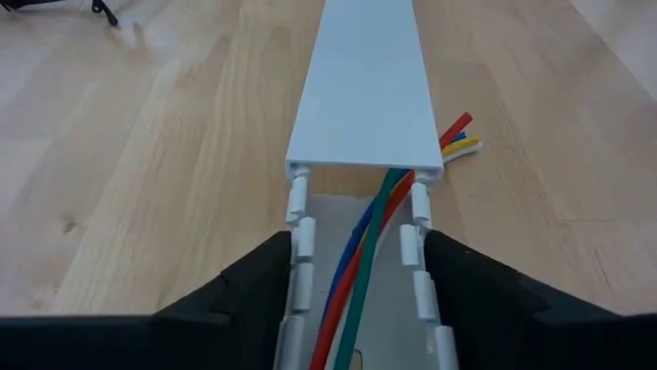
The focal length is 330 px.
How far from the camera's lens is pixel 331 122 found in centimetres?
11.7

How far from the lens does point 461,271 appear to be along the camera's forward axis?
0.268 feet

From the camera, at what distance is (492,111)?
0.186 meters

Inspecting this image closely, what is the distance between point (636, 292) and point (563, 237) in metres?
0.030

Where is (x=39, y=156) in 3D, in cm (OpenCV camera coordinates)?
(-15.6, -1.7, 17.6)

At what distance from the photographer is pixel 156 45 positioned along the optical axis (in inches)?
9.16

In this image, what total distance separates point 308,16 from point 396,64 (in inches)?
5.42

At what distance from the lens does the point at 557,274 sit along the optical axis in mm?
132

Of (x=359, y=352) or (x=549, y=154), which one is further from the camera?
(x=549, y=154)

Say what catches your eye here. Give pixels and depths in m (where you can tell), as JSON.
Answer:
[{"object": "cables", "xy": [359, 257]}, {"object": "cover", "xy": [364, 81], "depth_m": 0.133}]

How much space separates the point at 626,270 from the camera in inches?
5.20

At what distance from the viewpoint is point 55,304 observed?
0.131 metres

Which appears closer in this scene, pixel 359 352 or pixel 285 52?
pixel 359 352

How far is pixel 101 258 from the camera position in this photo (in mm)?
142

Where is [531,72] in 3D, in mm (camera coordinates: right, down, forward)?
(125, -72, 205)

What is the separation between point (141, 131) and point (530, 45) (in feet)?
0.822

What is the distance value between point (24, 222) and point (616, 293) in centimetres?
25.6
